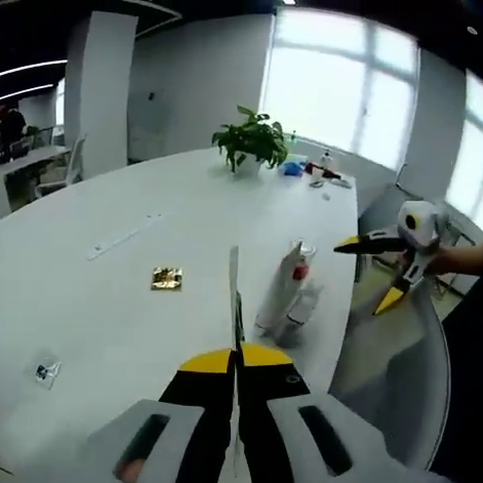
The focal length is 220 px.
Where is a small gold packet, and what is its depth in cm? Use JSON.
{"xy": [167, 279], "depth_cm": 44.8}
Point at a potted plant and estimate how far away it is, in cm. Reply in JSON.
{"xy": [251, 143], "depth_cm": 91.5}
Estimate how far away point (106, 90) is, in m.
1.95
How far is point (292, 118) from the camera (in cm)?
207.1
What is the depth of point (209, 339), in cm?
34.4
